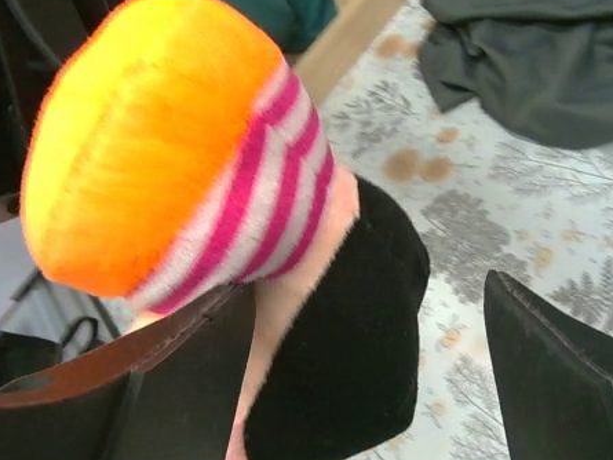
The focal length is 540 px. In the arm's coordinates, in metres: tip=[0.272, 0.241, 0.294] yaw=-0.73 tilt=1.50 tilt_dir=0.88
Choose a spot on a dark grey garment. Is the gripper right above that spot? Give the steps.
Dark grey garment: at (573, 53)
Going straight down, the gripper lands at: (410, 318)
Error right in the picture ≈ 0.071 m
Error up in the picture ≈ 0.315 m
Picture right, in the arm's axes = (cos(yaw), sin(yaw)) = (cos(-0.73), sin(-0.73)) = (0.745, -0.667)
Picture up, in the arm's axes = (-sin(yaw), cos(yaw)) = (0.667, 0.745)
Move = error right × picture right + error up × picture up = 0.071 × (0.745, -0.667) + 0.315 × (0.667, 0.745) = (0.263, 0.187) m
Goal = tip + move = (0.272, 0.241) + (0.263, 0.187) = (0.535, 0.428) m
Length of the move = √(0.263² + 0.187²) = 0.323 m
Lined up (within 0.02 m)? 0.323 ≥ 0.02, so no
